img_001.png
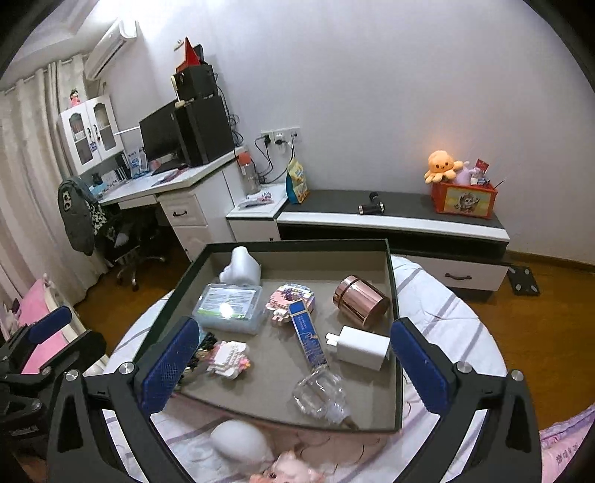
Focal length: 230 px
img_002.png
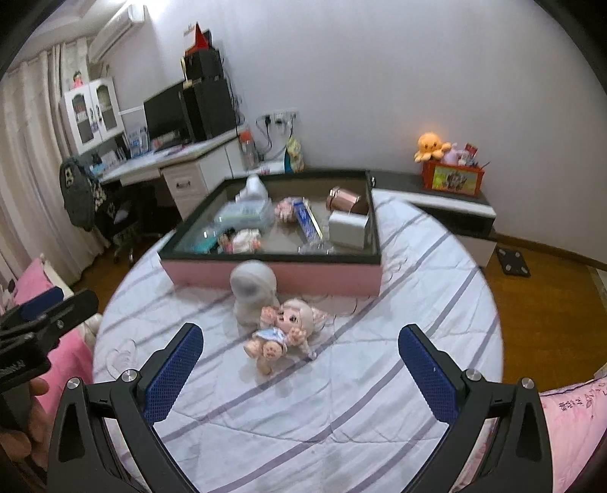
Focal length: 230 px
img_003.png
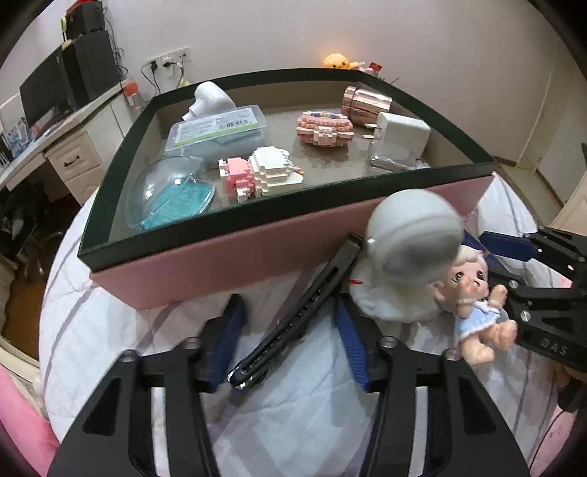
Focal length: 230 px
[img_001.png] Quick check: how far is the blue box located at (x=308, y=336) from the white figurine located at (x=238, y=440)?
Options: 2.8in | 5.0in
5.0in
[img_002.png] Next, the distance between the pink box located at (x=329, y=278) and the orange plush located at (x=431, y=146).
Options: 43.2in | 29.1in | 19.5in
43.2in
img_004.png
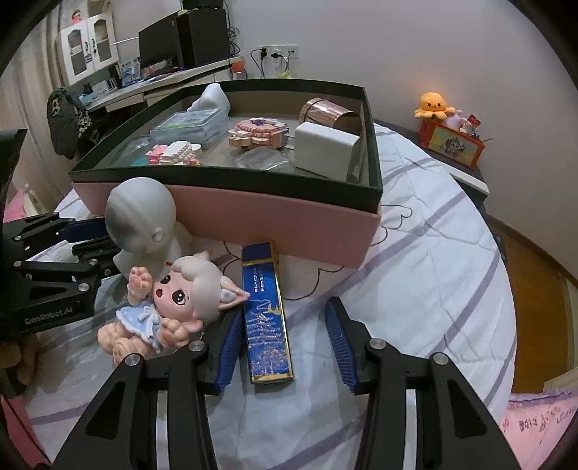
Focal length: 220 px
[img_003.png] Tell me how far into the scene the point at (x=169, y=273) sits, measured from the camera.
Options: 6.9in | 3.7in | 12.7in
3.7in
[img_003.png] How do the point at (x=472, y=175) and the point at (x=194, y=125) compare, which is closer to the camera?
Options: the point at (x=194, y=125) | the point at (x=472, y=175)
the point at (x=472, y=175)
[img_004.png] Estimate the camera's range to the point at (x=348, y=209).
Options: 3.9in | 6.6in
3.9in
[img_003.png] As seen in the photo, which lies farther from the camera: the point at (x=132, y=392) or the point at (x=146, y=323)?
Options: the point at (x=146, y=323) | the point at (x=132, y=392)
the point at (x=146, y=323)
